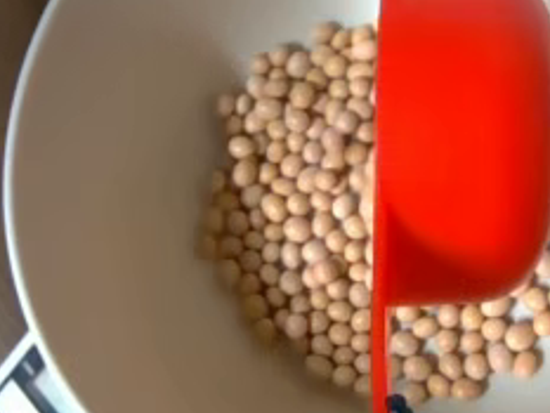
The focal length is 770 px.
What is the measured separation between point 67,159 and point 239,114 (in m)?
0.056

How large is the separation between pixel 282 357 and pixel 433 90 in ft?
0.390

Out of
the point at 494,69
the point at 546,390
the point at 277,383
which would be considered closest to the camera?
the point at 494,69

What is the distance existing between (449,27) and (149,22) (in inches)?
4.18

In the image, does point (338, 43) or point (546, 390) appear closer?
point (546, 390)

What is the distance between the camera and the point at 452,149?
10.9cm

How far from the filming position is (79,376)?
0.169m

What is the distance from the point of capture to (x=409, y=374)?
198 mm

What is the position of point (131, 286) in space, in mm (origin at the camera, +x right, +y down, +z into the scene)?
(-35, 20, 196)

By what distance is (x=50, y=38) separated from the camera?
0.611 ft

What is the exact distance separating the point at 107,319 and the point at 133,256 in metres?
0.021

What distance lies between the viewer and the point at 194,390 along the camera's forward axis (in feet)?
0.616

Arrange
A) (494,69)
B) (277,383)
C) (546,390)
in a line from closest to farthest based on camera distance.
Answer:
(494,69) → (546,390) → (277,383)

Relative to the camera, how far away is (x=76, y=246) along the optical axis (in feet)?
0.615

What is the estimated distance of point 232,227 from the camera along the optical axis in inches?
8.77

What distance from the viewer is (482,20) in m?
0.115

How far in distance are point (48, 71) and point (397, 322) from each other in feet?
0.351

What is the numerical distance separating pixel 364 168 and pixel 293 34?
4.5 centimetres

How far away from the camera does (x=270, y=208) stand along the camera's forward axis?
0.219 meters

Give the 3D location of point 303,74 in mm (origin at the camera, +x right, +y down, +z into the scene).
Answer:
(9, -38, 226)

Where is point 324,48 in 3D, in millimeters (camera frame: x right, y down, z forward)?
(15, -46, 225)

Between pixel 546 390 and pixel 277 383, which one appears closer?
pixel 546 390

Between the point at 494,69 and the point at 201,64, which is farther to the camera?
the point at 201,64
